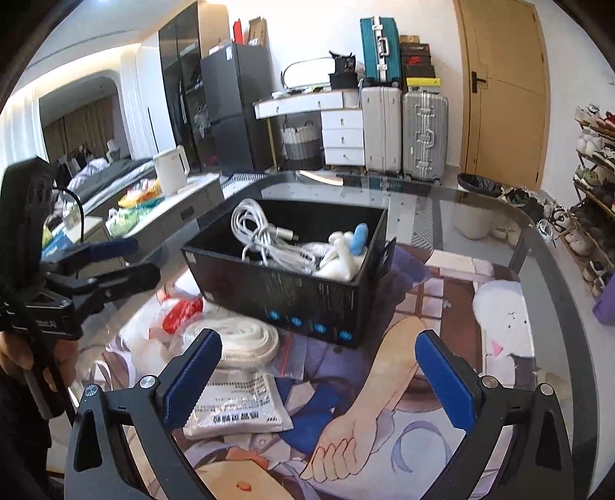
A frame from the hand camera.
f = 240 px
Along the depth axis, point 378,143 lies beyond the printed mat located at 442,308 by 5 ft.
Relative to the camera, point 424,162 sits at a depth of 5 ft.
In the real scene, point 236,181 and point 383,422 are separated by 8 ft, point to point.
